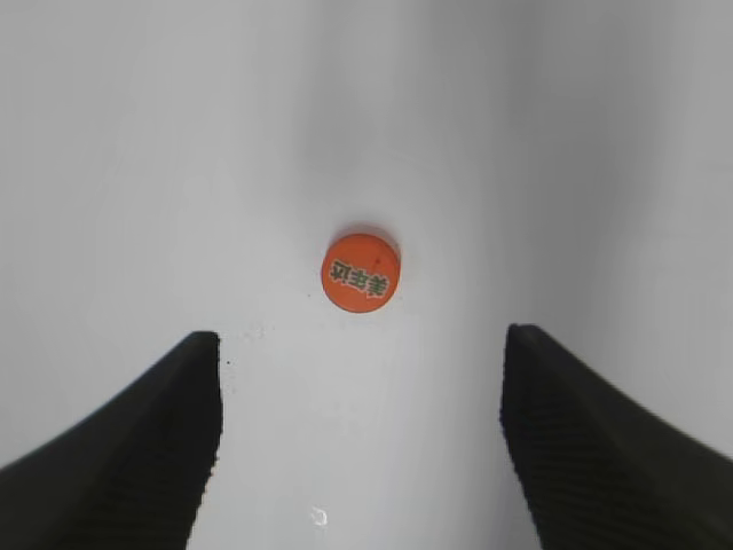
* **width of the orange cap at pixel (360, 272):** 2.8 centimetres
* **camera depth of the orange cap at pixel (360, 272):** 20.0 centimetres
